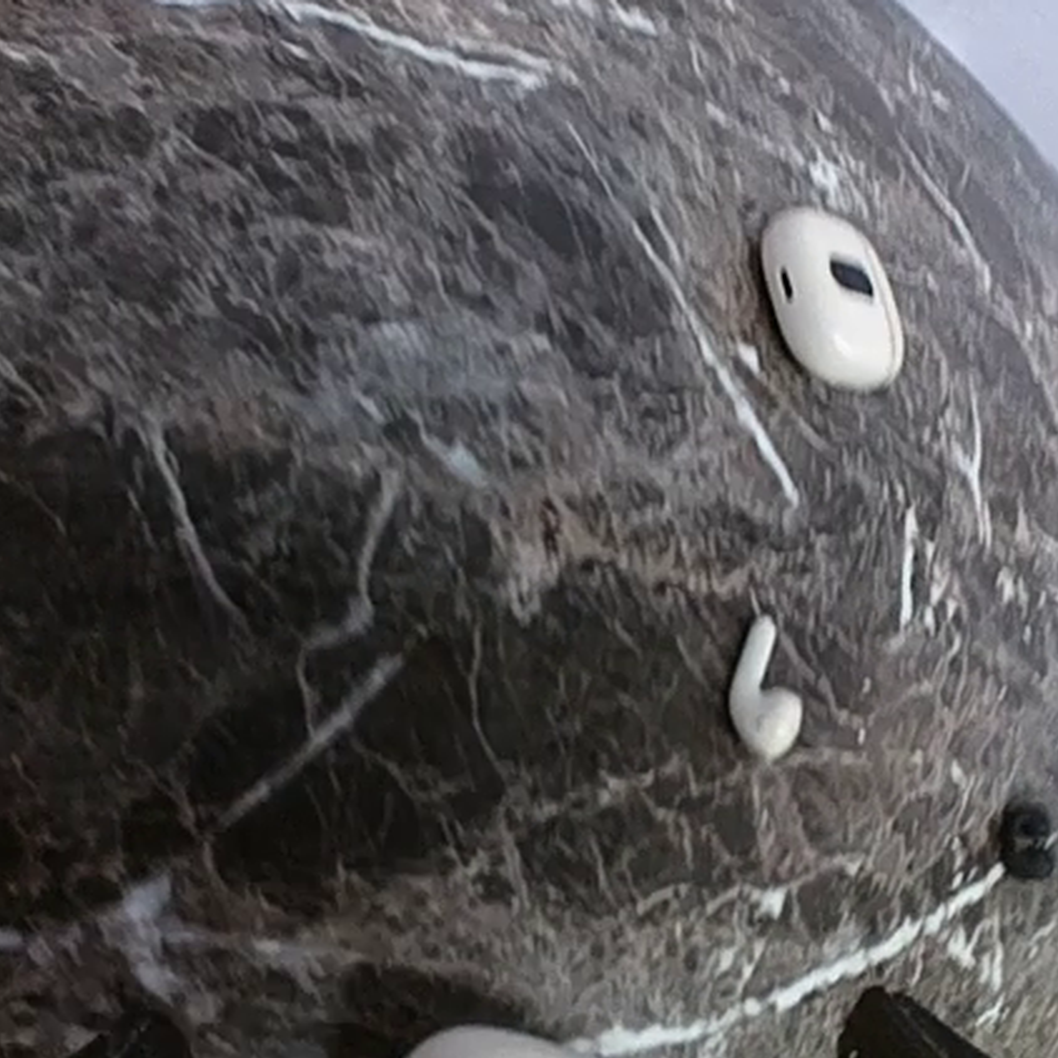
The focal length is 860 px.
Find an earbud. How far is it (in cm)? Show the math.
Location: (763, 715)
Edges: (744, 648), (781, 752)
Span in the image = sqrt((781 - 744)^2 + (752 - 648)^2) = 110 px
True span: about 2.5 cm
Distance from the camera = focal length * true span / span in the image = 860 * 2.5 / 110 = 19.5 cm
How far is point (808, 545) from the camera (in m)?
0.215
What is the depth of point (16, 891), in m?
0.109
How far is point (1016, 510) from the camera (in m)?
0.294
